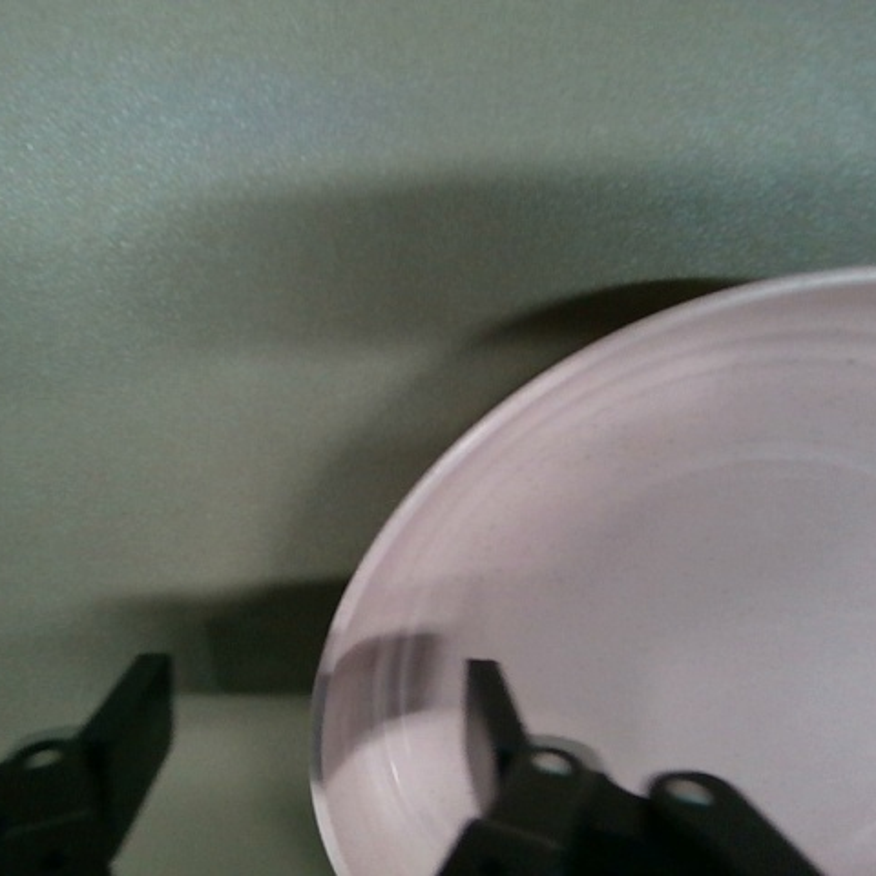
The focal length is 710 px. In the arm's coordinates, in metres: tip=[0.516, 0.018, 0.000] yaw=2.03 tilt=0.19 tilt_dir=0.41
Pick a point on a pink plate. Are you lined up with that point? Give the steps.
Pink plate: pixel (681, 533)
Spot straight below the gripper: (317, 713)
Offset right in the picture ~ 0.082 m
Offset up in the picture ~ 0.041 m
Picture right, in the arm's axes = (cos(yaw), sin(yaw)) = (cos(2.03), sin(2.03)) = (-0.443, 0.896)
Picture up, in the arm's axes = (-sin(yaw), cos(yaw)) = (-0.896, -0.443)
Move = offset right * picture right + offset up * picture up = 0.082 * (-0.443, 0.896) + 0.041 * (-0.896, -0.443) = (-0.073, 0.055) m
Target = tip + move = (0.516, 0.018) + (-0.073, 0.055) = (0.443, 0.073) m
Distance to move = sqrt((-0.073)**2 + 0.055**2) = 0.091 m
Lined up (within 0.02 m)? 0.091 >= 0.02, so no
